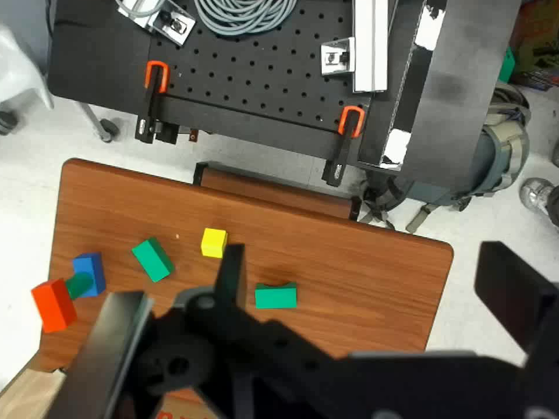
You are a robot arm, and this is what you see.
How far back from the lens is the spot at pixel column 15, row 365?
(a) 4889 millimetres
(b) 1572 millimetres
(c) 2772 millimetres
b
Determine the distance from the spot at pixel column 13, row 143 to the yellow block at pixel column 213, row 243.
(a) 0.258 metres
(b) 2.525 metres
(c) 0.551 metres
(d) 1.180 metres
d
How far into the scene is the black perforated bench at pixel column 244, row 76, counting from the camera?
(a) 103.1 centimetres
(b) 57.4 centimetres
b
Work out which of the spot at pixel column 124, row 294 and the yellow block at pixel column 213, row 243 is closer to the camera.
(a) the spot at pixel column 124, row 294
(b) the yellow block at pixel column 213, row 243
a
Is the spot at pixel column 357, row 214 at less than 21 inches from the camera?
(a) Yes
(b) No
b
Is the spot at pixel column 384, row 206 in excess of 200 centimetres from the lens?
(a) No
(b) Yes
a
